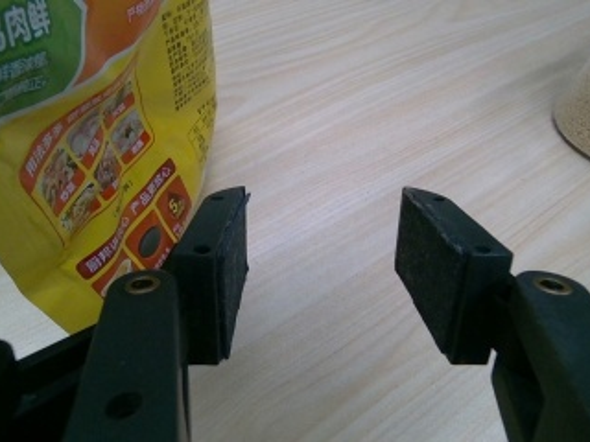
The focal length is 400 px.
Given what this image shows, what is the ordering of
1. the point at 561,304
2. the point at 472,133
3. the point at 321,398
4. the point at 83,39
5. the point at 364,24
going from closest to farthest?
1. the point at 561,304
2. the point at 83,39
3. the point at 321,398
4. the point at 472,133
5. the point at 364,24

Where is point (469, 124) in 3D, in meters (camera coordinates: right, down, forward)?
(0.111, -0.061, 0.252)

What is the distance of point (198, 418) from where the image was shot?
5.62 inches

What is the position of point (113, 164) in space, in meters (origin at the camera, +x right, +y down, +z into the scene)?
(-0.057, -0.018, 0.125)

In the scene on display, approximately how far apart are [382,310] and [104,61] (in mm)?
138

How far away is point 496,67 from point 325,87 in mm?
137

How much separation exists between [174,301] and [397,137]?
20.0 cm

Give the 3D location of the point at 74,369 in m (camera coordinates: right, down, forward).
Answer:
(-0.038, 0.026, 0.069)

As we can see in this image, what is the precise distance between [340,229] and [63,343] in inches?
5.61

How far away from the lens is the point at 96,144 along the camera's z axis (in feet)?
0.379

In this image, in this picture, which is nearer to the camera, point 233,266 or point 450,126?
point 233,266

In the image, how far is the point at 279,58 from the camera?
0.276 m

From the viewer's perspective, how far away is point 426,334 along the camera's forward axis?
0.169 m

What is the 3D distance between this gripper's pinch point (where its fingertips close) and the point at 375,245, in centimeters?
8.7

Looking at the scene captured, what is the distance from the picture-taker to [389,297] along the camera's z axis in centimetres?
17.8

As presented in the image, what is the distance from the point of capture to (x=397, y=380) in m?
0.157

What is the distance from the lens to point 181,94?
0.493ft

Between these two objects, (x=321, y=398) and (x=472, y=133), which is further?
(x=472, y=133)

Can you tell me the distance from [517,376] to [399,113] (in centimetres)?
20.8

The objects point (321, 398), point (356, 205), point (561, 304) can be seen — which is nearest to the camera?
point (561, 304)

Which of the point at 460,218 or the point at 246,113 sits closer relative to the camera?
the point at 460,218

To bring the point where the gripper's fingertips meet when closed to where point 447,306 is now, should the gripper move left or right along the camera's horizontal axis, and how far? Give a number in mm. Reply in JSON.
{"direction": "right", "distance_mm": 21}

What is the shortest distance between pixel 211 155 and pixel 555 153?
208 millimetres

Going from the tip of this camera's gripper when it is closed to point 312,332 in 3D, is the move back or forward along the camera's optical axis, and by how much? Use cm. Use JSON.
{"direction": "forward", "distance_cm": 5.4}

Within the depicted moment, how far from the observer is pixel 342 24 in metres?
0.310

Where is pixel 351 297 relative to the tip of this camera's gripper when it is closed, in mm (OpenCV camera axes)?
(15, 32, 65)

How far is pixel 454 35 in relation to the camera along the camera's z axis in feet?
1.034
